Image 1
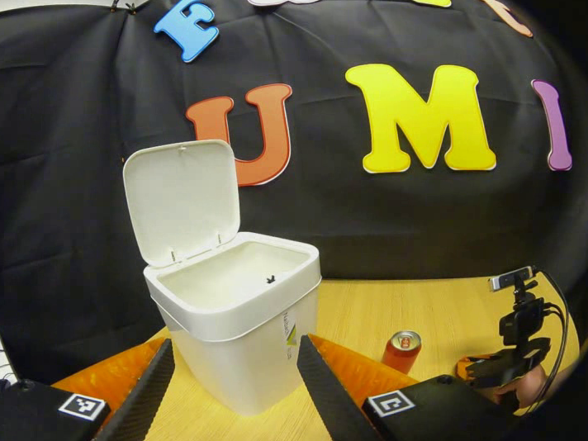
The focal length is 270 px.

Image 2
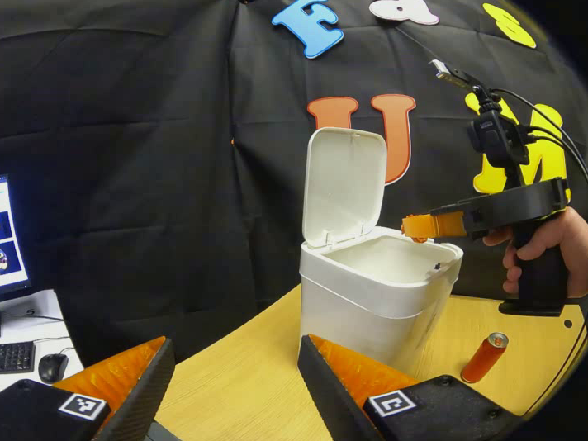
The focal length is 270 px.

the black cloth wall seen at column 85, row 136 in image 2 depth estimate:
20.3 in
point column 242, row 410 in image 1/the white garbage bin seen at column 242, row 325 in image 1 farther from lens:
point column 242, row 410 in image 1
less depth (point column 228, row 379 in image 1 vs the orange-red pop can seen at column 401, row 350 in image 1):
point column 228, row 379 in image 1
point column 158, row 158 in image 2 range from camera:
27.0 in
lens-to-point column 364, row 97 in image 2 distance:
25.5 in
